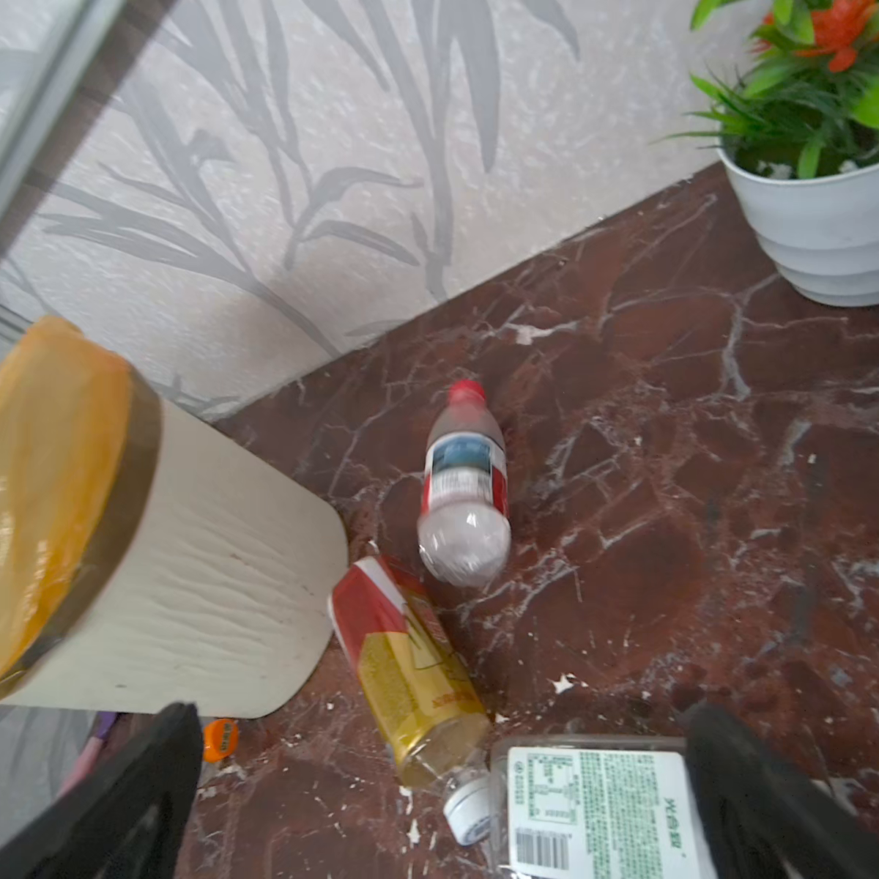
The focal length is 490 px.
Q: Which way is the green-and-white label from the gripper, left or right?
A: Right, as far as I can tell.
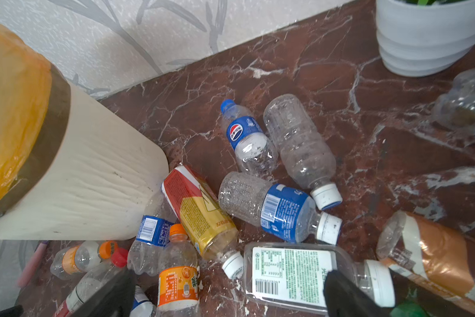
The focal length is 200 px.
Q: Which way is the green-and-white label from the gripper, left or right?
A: Right, as far as I can tell.
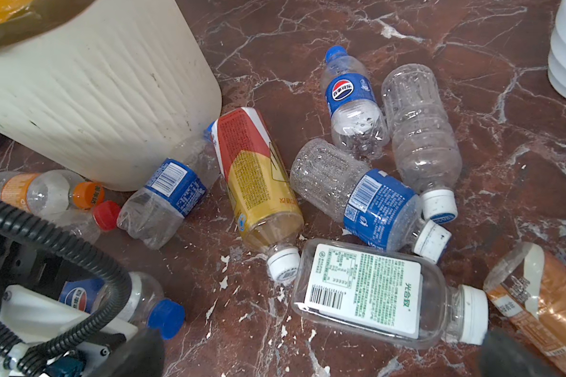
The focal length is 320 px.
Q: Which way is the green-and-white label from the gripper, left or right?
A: Right, as far as I can tell.
